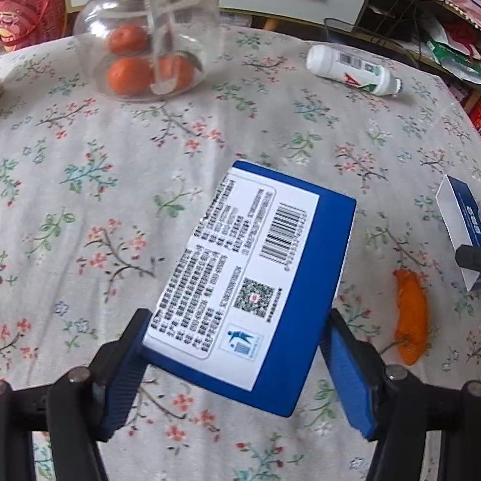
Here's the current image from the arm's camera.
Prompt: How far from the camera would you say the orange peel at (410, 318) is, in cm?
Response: 17.5 cm

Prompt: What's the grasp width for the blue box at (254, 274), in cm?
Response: 5.4 cm

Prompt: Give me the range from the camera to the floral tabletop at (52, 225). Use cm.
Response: 18.4 cm

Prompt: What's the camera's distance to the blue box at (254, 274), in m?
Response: 0.102 m

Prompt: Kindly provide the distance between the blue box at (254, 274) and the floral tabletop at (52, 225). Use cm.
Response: 16.0 cm

